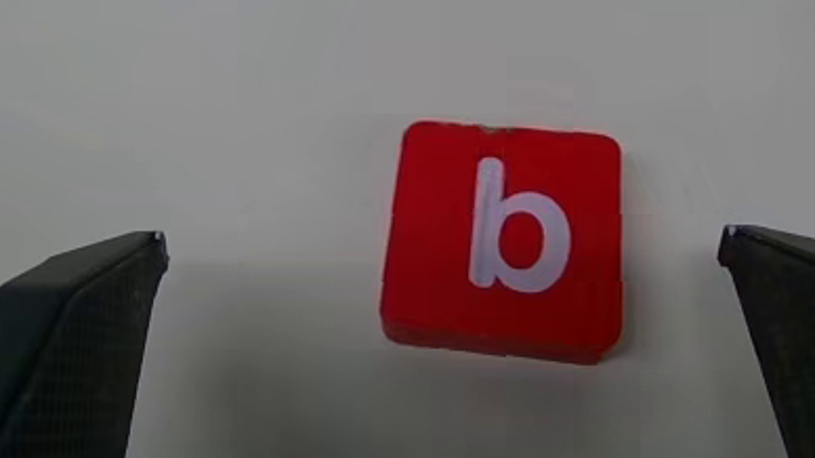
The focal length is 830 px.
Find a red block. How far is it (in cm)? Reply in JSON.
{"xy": [505, 223], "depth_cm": 11.8}
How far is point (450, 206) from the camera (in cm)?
12.0
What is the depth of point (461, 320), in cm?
11.3
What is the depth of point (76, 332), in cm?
7.4
